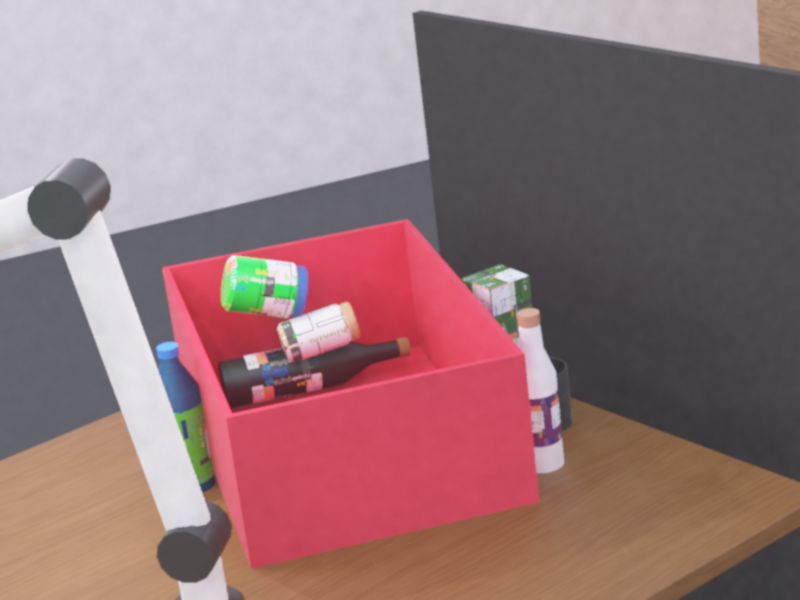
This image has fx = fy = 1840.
Query: distance from camera to the jar at <318, 331>? Answer in a sentence.
Result: As far as I can tell, the jar at <318, 331> is 2.81 meters from the camera.
Query: please estimate depth for the bottle at <541, 394>
Answer in a sentence.
Result: The estimated depth of the bottle at <541, 394> from the camera is 2.52 meters.
Query: Camera distance of point <383, 370>? Answer in a sentence.
Result: The camera's distance to point <383, 370> comes out to 2.95 meters.
Query: How far away does point <736, 585> sit from the point where this was shot? Answer in a sentence.
Result: In camera coordinates, point <736, 585> has a depth of 2.97 meters.
Query: What's the range from the camera to point <158, 574>? Answer in a sentence.
Result: The photo places point <158, 574> at a depth of 2.43 meters.
